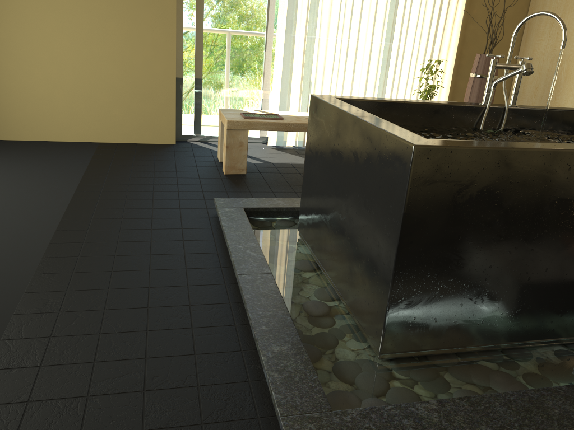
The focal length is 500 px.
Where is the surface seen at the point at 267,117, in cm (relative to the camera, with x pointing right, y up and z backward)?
(-14, 66, -366)

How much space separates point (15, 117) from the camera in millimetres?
4040

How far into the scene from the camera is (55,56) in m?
3.96

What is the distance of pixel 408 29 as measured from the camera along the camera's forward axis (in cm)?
450

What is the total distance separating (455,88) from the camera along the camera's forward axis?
4.86 meters

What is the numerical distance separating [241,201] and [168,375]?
1.45m

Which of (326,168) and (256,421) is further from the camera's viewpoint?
(326,168)

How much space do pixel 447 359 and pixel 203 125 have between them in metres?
3.42

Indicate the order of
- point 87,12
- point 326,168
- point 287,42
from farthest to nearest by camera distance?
point 287,42 → point 87,12 → point 326,168

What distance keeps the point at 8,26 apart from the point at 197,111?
158 cm

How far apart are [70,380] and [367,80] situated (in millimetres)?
3788

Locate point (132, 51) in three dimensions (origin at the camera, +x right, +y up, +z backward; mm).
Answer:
(-1270, 1277, -4073)

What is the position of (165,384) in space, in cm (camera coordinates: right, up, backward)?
(-36, -53, -149)

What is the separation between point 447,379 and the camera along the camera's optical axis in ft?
5.24

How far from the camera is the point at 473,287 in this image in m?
1.63

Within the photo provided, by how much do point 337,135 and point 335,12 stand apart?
271cm

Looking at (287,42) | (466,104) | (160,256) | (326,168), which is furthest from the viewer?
(287,42)

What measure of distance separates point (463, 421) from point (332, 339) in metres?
0.54

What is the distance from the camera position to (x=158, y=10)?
13.2ft

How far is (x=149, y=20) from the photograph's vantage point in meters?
4.02

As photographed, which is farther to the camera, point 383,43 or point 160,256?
point 383,43

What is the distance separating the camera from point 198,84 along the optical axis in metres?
4.45

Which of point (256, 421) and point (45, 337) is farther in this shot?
point (45, 337)
